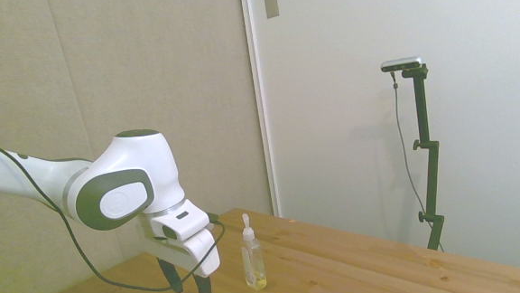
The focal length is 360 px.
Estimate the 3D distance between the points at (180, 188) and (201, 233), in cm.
8.8
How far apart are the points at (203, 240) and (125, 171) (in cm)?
16.7
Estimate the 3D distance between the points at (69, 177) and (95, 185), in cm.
6.9
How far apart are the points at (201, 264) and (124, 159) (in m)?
0.209
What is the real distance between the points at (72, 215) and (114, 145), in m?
0.120
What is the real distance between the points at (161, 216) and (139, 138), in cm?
13.4
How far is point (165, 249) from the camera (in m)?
0.656
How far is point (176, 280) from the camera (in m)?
0.722
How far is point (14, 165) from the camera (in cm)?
51.4
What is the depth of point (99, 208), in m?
0.500
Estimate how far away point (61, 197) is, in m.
0.533
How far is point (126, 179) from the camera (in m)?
0.522
